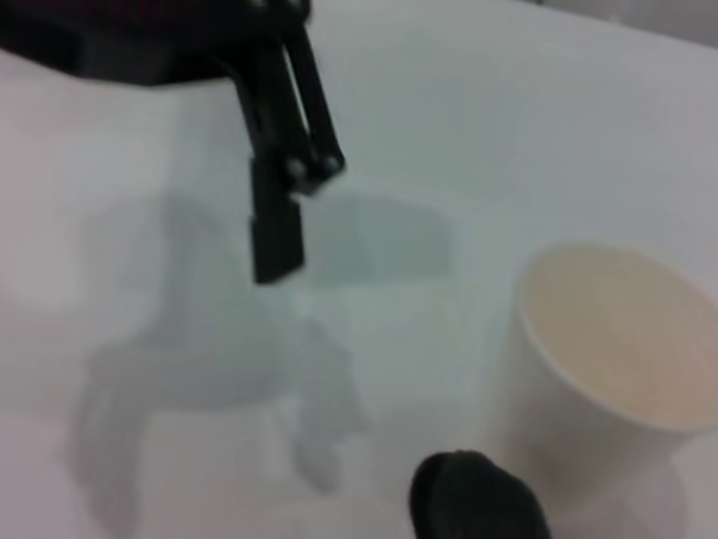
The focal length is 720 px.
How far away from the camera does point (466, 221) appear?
0.393 m

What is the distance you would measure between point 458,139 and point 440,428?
0.693 ft

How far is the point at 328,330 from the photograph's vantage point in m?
0.318

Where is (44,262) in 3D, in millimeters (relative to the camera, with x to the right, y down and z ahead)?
(-133, -3, 309)

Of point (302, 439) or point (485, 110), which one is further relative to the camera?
point (485, 110)

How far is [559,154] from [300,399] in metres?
0.260

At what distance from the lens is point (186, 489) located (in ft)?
0.836

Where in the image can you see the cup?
(618, 345)

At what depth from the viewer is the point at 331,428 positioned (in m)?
0.284

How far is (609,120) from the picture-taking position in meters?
0.504

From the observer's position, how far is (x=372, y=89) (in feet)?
1.517

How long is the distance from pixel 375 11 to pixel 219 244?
0.909 feet

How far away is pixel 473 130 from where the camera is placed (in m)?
0.456

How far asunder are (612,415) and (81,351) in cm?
19.7

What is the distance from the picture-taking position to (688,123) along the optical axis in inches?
20.79

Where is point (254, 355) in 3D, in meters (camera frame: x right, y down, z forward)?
(-0.043, 0.036, 0.300)

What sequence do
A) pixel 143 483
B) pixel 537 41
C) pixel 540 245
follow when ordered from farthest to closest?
pixel 537 41
pixel 540 245
pixel 143 483

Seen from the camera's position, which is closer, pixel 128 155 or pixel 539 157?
pixel 128 155
